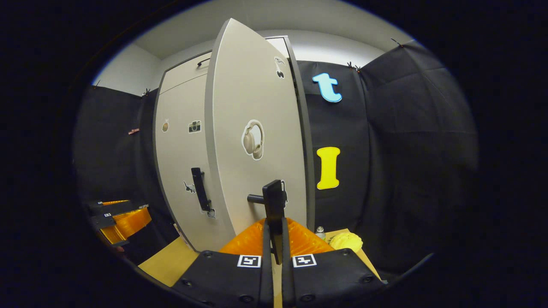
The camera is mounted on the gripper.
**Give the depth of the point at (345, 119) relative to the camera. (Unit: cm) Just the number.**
79.7

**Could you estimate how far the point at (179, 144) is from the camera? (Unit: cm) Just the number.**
23.0

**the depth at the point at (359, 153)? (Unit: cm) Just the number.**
81.5

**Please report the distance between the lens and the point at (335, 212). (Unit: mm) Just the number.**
834

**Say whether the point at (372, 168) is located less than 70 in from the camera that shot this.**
yes

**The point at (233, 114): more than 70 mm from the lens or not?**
yes

